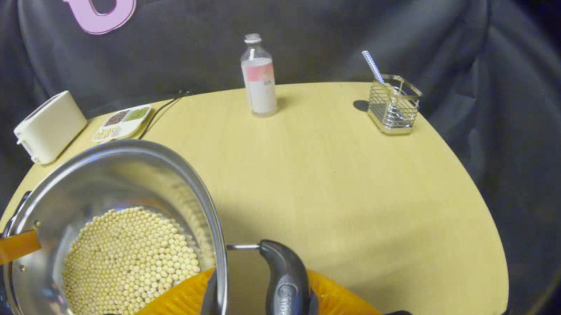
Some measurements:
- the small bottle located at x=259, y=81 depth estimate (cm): 42
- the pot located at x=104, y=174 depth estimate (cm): 18
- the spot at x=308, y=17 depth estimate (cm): 46
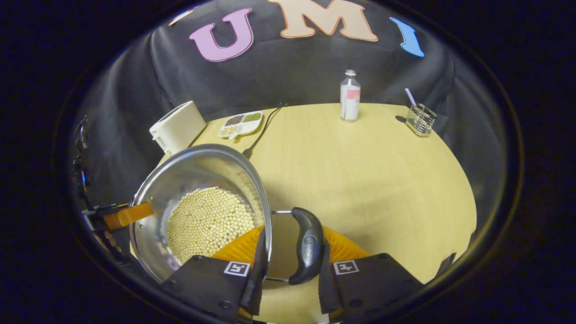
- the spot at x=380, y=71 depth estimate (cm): 38
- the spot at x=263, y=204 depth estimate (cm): 12
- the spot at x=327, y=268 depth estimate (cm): 6
